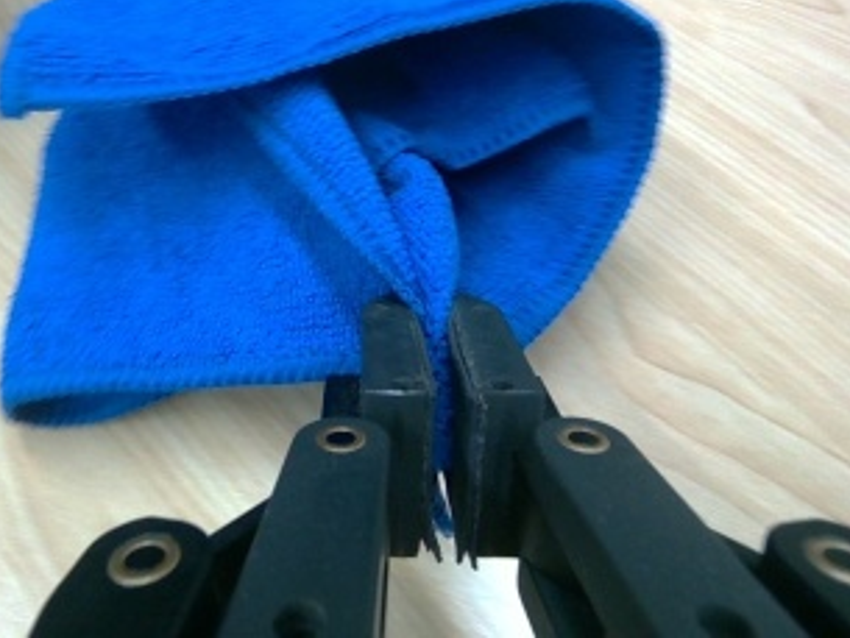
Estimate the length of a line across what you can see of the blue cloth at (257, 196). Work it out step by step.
Actual span ≈ 13.2 cm
Edges: (40, 196), (631, 196)
Span in the image = 631 − 40 = 591 px
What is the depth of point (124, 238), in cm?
12.4
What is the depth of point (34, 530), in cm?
13.2
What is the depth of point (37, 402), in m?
0.14
